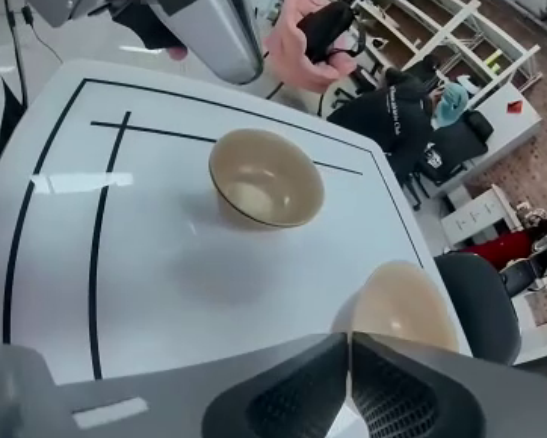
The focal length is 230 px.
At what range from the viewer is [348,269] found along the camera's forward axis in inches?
10.41

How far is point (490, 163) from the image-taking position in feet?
5.682

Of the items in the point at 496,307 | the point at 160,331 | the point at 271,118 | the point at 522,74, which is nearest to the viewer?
the point at 160,331

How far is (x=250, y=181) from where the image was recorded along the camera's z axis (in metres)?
0.263

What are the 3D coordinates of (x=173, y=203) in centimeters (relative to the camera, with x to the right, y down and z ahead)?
(-9.7, -1.5, 22.6)

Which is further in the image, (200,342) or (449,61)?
(449,61)

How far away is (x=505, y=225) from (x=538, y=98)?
5.261 ft

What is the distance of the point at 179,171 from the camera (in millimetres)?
245

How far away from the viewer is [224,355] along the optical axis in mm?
176

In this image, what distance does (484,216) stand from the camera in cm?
163.6

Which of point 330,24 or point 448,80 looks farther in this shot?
point 448,80

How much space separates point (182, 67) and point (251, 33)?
1902mm

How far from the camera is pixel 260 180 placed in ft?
0.875

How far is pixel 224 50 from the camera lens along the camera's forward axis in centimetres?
11.6

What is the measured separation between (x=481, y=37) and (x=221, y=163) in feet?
11.984

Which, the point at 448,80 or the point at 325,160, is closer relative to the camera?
the point at 325,160

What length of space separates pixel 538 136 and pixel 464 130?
42.90 inches

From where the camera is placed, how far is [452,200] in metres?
2.322

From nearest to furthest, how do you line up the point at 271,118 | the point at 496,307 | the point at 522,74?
the point at 271,118 → the point at 496,307 → the point at 522,74

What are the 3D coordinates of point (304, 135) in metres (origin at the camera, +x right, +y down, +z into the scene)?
(0.047, -0.140, 0.369)

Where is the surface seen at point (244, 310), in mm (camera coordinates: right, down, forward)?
(-28, 79, 201)

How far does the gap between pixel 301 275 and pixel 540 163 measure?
306.7 centimetres

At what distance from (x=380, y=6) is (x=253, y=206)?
4.539 metres
